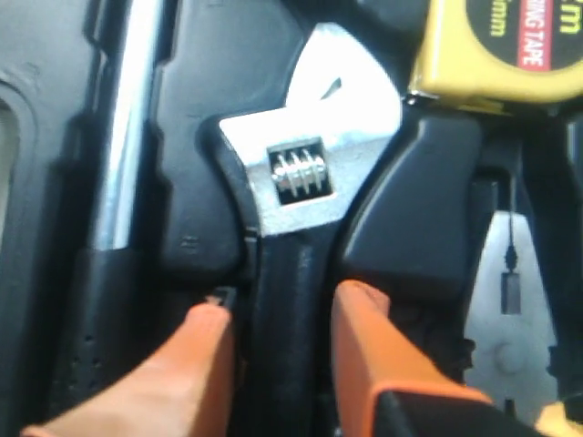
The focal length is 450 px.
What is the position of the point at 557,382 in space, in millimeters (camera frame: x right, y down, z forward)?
(69, 47, 116)

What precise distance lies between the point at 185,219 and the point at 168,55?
0.044 m

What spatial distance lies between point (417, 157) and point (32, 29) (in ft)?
0.341

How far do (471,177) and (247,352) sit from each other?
0.236ft

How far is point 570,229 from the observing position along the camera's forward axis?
0.384ft

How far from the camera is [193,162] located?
11.4 cm

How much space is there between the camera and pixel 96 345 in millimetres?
105

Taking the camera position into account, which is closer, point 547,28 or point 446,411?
point 446,411

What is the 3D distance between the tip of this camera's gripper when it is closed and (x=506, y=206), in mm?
67

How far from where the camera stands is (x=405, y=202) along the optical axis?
11.6cm

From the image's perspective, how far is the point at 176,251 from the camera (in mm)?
111

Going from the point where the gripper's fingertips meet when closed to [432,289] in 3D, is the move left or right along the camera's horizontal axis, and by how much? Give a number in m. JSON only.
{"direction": "right", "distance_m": 0.037}

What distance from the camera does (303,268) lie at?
11.2cm

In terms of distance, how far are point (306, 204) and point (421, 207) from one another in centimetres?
3.0

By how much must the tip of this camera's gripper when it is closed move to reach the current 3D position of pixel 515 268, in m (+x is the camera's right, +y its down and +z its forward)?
(0.060, -0.014, 0.000)

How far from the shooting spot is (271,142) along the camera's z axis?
11.5 centimetres

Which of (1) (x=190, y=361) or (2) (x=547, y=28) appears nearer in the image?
(1) (x=190, y=361)

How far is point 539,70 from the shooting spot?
12.0 centimetres

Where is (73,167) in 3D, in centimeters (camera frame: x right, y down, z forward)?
(-5.3, -0.8, 11.2)

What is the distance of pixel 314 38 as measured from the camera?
0.121 meters

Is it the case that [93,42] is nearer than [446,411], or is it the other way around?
[446,411]

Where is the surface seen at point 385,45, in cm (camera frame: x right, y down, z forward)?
(2.7, -4.3, 12.5)

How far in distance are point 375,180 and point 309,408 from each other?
59 millimetres
